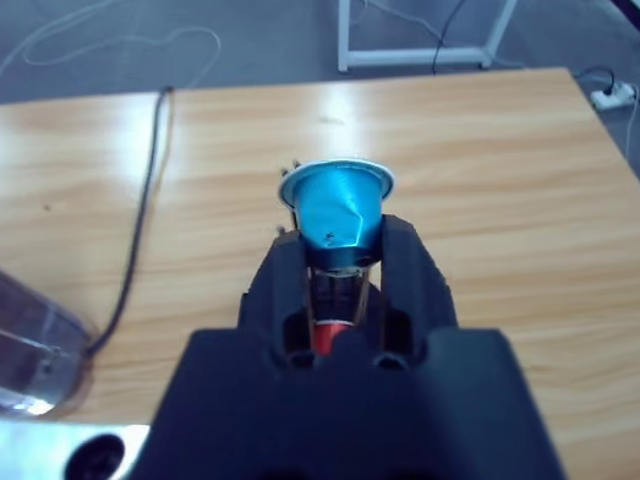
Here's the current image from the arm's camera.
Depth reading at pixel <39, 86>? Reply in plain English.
68.6 inches.
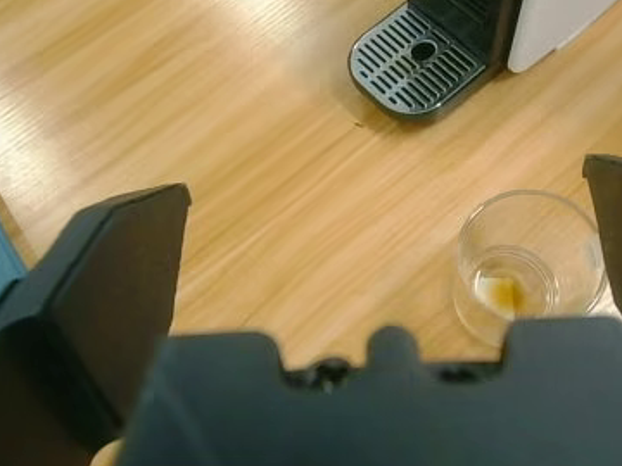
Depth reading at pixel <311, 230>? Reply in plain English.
13.9 inches.
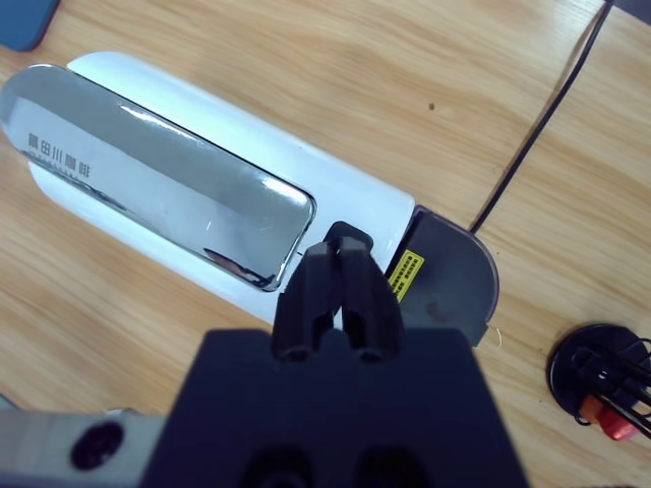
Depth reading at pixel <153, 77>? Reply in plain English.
6.2 inches.
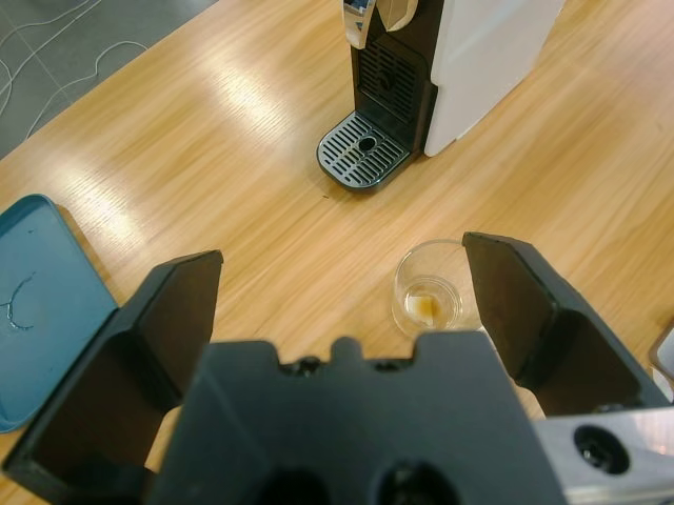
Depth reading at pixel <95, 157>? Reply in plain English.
15.4 inches.
